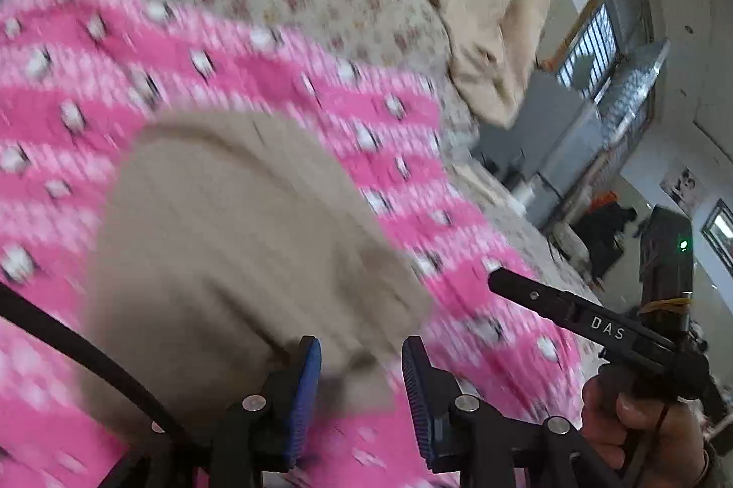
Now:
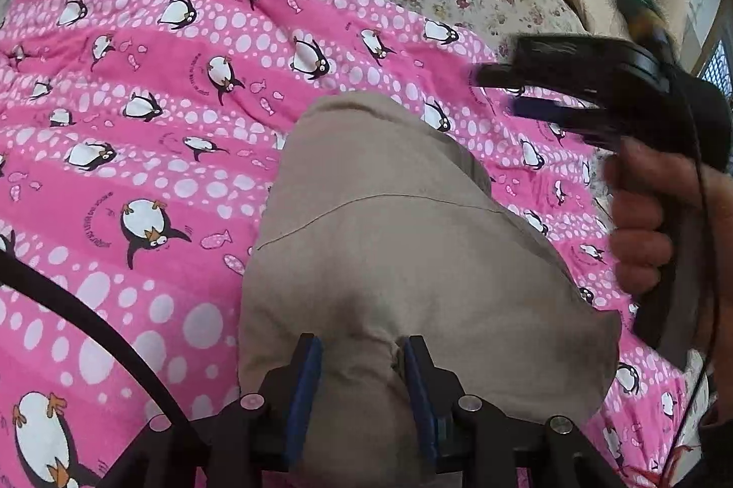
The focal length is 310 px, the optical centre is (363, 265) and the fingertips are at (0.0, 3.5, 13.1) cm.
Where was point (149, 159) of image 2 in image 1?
[19, 208]
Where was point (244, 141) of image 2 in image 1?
[91, 178]
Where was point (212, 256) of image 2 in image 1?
[66, 289]
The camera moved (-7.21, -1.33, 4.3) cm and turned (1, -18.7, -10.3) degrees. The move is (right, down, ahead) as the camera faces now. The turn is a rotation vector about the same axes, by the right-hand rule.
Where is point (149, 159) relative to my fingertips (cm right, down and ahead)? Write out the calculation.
Same point in image 1: (19, 208)
Lens distortion: too large to triangulate
Estimated depth ~ 20.0 cm
Right of the camera ~ -17.6 cm
Down from the camera ~ -8.7 cm
From the fingertips = (right, down, depth) - fingertips = (-17.6, -8.7, 20.0) - (0.0, 3.5, 13.1) = (-17.6, -12.2, 6.9) cm
Between the fingers? no
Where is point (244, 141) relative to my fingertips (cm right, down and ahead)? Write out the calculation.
Same point in image 1: (91, 178)
Lens distortion: too large to triangulate
Estimated depth ~ 29.5 cm
Right of the camera ~ -12.7 cm
Down from the camera ~ -13.3 cm
From the fingertips = (right, down, depth) - fingertips = (-12.7, -13.3, 29.5) - (0.0, 3.5, 13.1) = (-12.7, -16.8, 16.4) cm
Between the fingers? no
